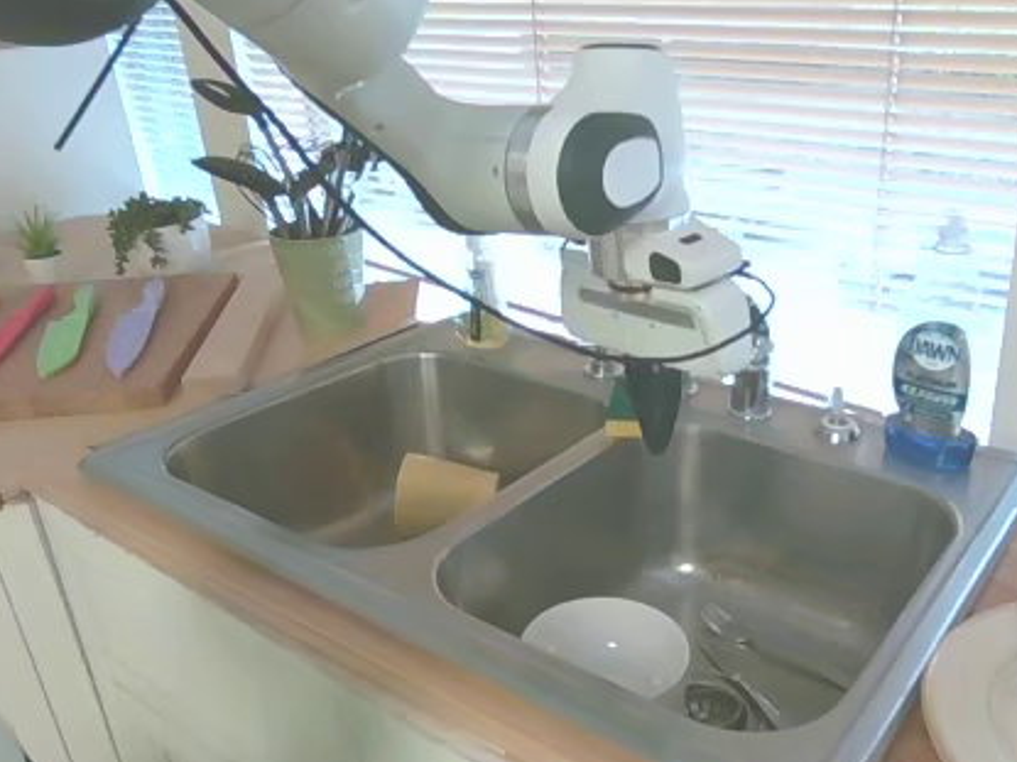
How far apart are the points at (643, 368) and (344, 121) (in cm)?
31.7
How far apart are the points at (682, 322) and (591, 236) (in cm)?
12.2
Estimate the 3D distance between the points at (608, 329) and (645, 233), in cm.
11.4
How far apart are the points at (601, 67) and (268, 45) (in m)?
0.26
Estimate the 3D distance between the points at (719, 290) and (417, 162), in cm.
24.0
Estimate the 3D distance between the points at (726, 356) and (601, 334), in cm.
14.0
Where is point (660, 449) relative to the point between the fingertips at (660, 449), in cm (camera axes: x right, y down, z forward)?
0.0, -0.1, -1.2
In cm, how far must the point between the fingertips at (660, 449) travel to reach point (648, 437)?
2.1
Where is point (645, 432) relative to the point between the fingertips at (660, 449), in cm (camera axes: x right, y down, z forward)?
-1.3, -1.6, -1.3
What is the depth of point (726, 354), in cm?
74.3
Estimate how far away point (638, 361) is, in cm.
82.5
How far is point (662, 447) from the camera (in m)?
0.86
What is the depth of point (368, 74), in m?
0.52
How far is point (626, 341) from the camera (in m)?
0.82
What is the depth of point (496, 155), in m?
0.66
